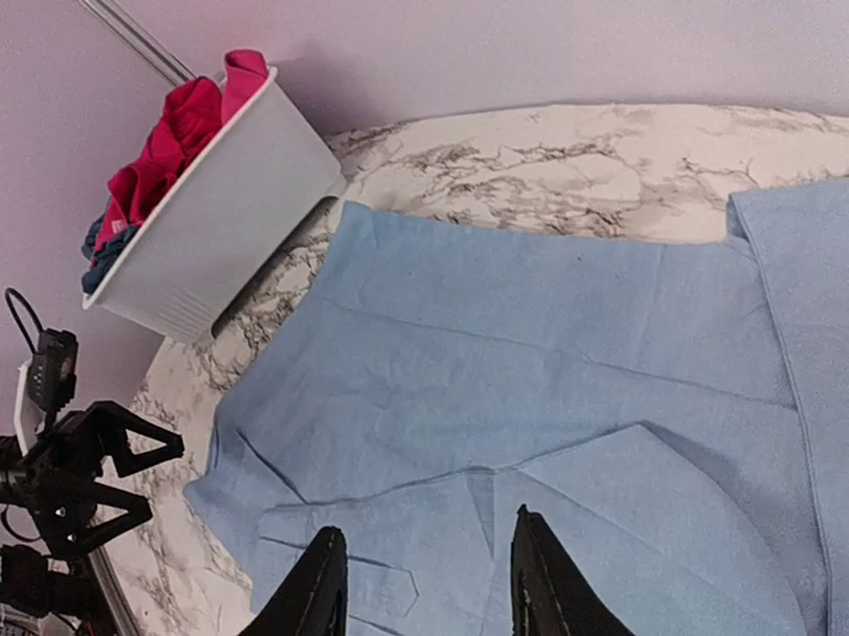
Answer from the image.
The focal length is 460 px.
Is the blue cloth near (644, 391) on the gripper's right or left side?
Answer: Right
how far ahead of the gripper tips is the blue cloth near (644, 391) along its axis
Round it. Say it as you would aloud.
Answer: Fourteen centimetres
